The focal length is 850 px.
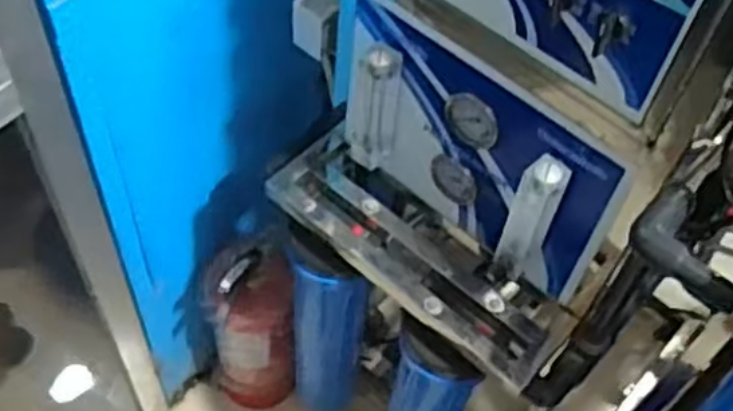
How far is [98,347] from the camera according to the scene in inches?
62.91

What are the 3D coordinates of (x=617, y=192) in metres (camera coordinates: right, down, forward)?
(0.241, -0.013, 0.816)

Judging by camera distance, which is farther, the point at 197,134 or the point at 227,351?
the point at 227,351

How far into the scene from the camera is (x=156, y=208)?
3.772ft

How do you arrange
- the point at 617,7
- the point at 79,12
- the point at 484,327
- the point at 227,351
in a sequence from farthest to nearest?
the point at 227,351 → the point at 484,327 → the point at 79,12 → the point at 617,7

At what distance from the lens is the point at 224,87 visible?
1.127m

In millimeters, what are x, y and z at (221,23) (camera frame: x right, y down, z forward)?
(-177, -223, 1039)

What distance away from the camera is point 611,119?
0.762 m

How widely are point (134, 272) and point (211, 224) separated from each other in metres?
0.160

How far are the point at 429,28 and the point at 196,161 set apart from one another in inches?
17.66

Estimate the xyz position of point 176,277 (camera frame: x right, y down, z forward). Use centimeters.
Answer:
(-29.3, 11.1, 130.9)

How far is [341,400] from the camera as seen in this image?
1397 millimetres

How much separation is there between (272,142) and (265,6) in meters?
0.245

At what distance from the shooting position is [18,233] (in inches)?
70.11

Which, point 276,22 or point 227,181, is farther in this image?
point 227,181

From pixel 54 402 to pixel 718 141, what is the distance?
1290 mm

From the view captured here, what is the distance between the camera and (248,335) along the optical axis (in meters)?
1.352

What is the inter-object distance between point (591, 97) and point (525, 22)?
89mm

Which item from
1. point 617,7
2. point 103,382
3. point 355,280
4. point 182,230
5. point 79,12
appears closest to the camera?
point 617,7

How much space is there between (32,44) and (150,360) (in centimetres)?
73.5

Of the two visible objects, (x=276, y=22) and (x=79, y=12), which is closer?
(x=79, y=12)

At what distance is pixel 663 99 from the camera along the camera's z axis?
0.705m

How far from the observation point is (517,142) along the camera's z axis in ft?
2.816
